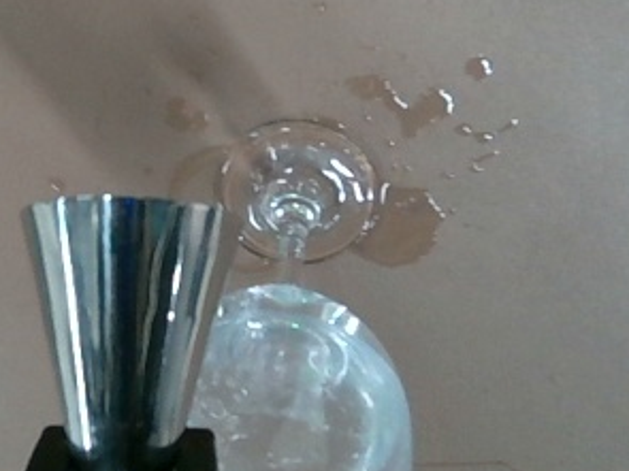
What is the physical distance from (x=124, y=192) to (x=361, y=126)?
0.357 feet

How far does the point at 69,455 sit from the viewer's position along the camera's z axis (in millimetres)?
146

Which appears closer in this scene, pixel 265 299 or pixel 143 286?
pixel 143 286

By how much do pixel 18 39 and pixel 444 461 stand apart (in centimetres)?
29.7

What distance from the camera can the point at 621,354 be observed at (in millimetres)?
405

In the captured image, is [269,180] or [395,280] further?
[395,280]

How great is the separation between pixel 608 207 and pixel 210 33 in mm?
180

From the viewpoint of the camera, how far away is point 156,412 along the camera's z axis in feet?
0.469

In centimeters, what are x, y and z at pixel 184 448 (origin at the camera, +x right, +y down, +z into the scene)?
(-2.4, 3.9, 15.0)

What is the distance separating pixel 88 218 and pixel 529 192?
258 mm

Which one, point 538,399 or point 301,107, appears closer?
point 301,107

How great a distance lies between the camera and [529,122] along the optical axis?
1.130ft

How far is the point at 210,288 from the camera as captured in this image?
149 millimetres

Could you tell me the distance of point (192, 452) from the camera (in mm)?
149

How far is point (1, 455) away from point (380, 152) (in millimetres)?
282

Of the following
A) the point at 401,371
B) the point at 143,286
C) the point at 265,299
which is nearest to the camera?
the point at 143,286

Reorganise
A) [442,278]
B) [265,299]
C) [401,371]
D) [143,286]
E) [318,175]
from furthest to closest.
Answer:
[401,371]
[442,278]
[318,175]
[265,299]
[143,286]

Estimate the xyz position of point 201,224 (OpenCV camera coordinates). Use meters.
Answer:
(-0.020, -0.002, 0.144)

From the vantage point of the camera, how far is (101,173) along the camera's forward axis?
0.360 metres

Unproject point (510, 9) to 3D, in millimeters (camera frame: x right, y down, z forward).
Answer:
(72, -85, 321)

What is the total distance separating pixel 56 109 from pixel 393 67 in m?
0.142

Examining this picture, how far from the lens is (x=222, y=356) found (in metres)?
0.381

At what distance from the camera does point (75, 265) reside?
138 mm
